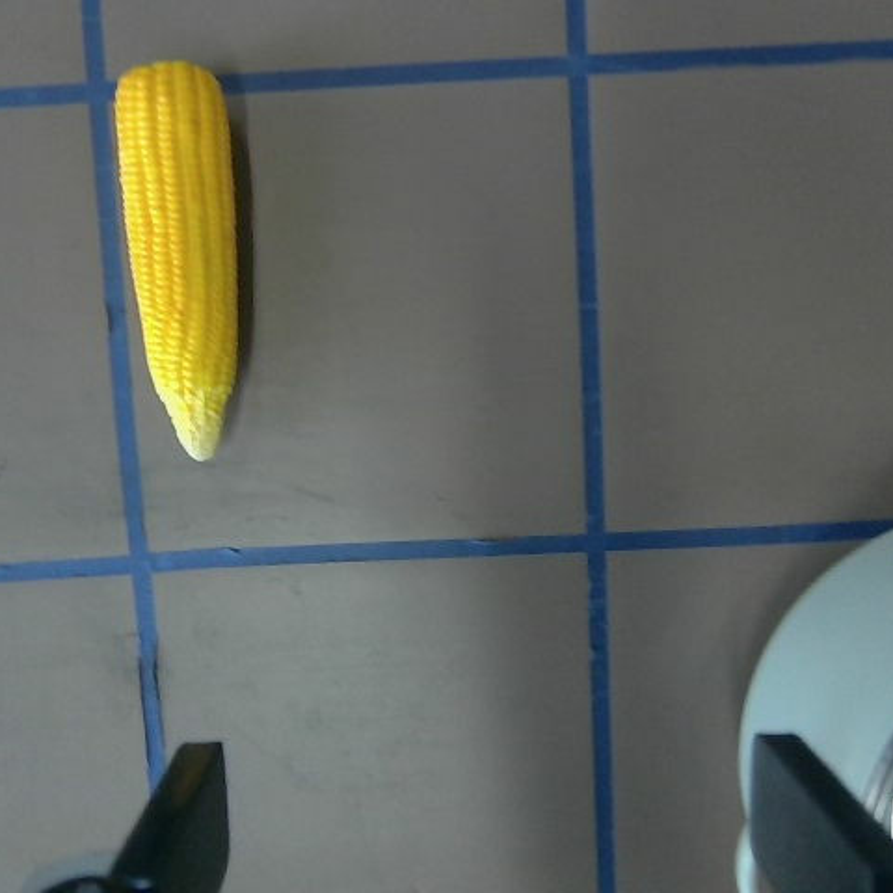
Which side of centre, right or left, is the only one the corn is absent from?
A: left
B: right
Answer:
B
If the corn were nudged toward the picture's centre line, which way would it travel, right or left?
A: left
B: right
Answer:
B
